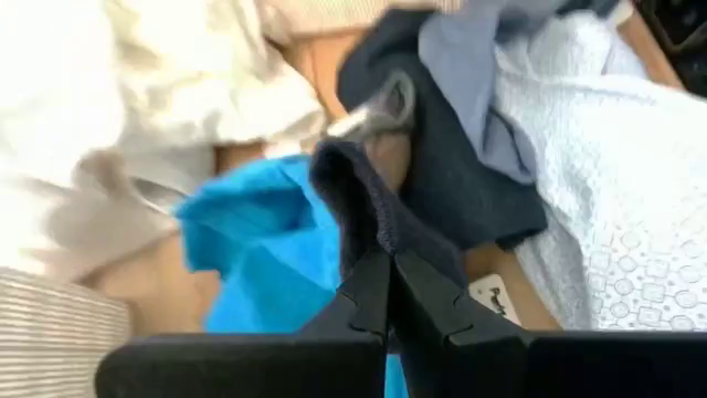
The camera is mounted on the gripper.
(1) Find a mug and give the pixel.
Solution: not found
